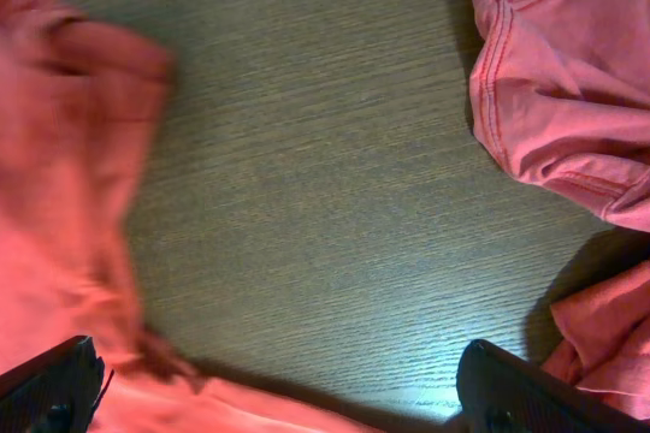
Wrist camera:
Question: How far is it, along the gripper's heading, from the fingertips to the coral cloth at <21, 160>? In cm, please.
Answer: Approximately 13.5 cm.

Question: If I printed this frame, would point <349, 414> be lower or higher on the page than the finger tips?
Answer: In the frame, point <349, 414> appears lower than the finger tips.

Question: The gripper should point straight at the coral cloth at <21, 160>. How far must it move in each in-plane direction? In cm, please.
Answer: Adjust 14.4 cm to the left and 0.9 cm up.

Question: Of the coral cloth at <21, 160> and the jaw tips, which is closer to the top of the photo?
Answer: The coral cloth at <21, 160> is nearer the top of the photo than the jaw tips.

